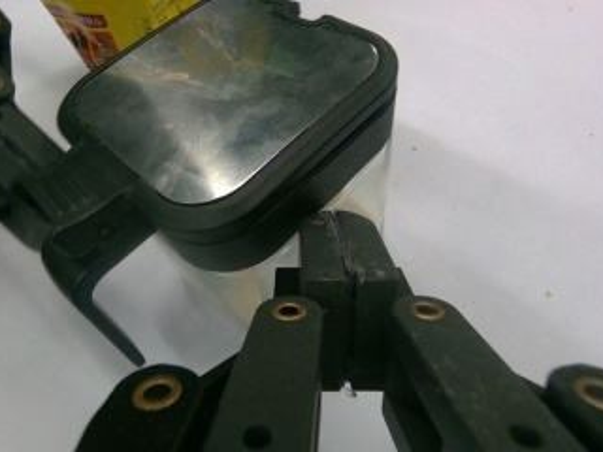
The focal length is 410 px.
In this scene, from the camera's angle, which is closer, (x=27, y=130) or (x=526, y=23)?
(x=27, y=130)

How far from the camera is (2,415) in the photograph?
15.3 centimetres

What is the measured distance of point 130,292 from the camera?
0.174 m

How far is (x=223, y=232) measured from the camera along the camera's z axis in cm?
9.1

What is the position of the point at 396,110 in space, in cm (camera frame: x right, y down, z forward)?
(4.9, -5.9, 20.9)

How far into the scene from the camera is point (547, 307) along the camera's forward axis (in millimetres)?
144

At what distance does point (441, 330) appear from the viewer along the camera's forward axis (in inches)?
2.60

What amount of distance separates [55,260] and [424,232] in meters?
0.130

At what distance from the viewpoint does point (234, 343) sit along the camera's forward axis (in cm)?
15.5

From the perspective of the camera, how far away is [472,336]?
6.5 cm

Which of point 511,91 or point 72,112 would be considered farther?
point 511,91

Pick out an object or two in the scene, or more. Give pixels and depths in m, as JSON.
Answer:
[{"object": "latch handle", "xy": [95, 251], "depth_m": 0.103}, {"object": "pouch", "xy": [115, 25], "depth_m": 0.211}]

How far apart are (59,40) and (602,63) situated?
0.346m

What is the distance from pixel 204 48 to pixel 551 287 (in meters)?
0.141

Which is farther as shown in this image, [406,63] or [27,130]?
[406,63]

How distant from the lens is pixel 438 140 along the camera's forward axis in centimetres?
19.4

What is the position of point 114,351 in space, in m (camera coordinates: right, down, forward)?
(-0.074, 0.050, 0.160)

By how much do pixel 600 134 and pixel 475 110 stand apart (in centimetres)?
5.4
